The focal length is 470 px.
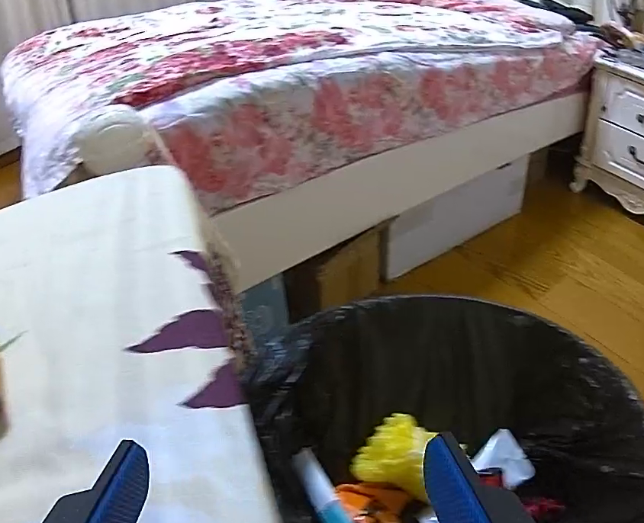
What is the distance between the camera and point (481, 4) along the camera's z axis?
1.470 meters

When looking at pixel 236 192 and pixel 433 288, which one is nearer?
pixel 236 192

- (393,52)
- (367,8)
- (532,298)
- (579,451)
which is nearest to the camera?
(579,451)

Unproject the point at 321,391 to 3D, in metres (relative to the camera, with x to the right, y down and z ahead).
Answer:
(0.000, 0.087, 0.306)

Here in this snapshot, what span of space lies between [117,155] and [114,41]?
3.257 feet

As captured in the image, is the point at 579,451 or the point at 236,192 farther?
the point at 236,192

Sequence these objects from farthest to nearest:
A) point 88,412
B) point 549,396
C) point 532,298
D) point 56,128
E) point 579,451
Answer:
point 532,298, point 56,128, point 549,396, point 579,451, point 88,412

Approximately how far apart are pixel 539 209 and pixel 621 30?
832 mm

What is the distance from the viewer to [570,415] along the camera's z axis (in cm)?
28.6

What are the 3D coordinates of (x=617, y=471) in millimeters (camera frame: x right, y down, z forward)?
(190, 122, 229)

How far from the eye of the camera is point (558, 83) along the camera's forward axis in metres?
1.271

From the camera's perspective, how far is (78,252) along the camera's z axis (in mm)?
275

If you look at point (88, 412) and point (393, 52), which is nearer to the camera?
point (88, 412)

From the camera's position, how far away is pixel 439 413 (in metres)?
0.321

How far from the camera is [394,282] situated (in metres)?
1.224

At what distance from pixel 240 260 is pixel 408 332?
532 mm

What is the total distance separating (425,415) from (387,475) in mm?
61

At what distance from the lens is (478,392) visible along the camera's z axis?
32.0 cm

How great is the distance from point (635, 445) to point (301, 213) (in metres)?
0.698

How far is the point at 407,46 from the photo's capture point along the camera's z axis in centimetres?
89.1

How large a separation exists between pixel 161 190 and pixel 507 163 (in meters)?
1.238

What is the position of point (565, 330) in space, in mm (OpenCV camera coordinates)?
(171, 42, 293)

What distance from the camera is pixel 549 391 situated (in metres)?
0.300
